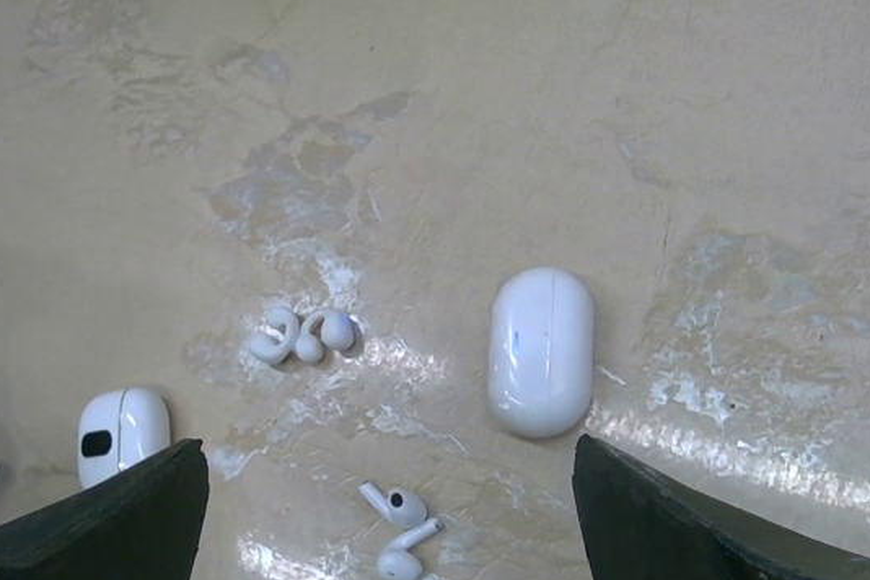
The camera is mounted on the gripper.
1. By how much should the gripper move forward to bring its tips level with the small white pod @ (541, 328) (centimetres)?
About 9 cm
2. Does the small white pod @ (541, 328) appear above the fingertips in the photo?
Yes
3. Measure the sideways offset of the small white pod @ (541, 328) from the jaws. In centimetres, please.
Right: 6 cm
